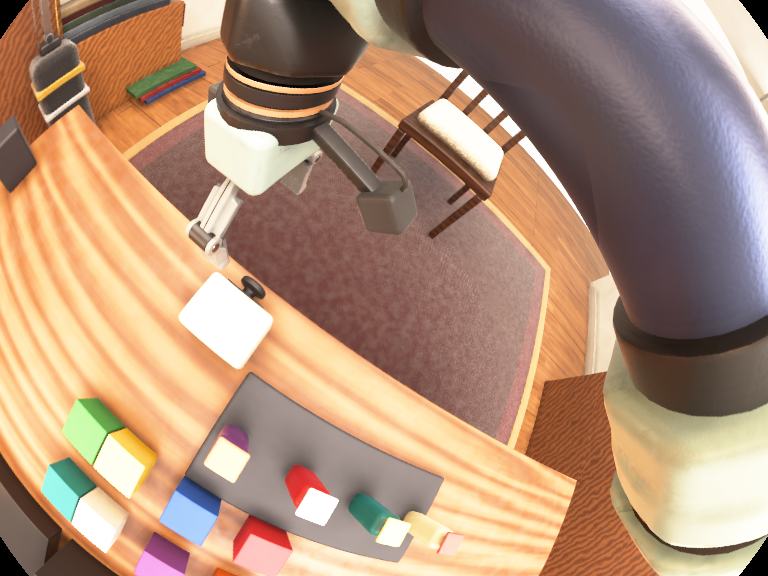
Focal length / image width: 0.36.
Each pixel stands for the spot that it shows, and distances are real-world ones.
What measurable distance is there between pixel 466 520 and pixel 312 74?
0.635 m

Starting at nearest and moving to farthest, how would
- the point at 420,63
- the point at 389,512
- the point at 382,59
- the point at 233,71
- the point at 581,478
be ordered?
1. the point at 233,71
2. the point at 389,512
3. the point at 581,478
4. the point at 382,59
5. the point at 420,63

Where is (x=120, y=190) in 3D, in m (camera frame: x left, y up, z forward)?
(0.438, 0.162, 0.287)

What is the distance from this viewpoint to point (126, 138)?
91.3cm

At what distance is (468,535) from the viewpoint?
1.205 feet

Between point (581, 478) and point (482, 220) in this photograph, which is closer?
point (581, 478)

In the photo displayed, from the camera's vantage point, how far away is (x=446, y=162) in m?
1.179

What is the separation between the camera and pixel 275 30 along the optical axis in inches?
2.46

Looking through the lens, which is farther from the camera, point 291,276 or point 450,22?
point 291,276

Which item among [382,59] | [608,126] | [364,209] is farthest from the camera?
[382,59]

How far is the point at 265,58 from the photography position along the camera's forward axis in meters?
0.073

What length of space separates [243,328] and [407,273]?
1190 millimetres

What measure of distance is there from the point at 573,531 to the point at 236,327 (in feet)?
5.834

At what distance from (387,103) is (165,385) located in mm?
2437

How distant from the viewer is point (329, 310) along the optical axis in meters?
1.183

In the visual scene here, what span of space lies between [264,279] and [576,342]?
2657 mm

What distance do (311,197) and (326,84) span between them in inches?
51.66

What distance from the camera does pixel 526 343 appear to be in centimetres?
175.0

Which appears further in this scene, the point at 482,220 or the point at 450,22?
the point at 482,220

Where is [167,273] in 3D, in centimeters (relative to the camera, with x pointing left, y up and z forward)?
(30.5, 2.0, 30.5)

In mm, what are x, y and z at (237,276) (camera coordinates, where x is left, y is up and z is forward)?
(209, 16, 355)

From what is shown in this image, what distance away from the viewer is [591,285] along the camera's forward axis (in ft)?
8.991

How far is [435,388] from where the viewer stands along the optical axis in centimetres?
129.6
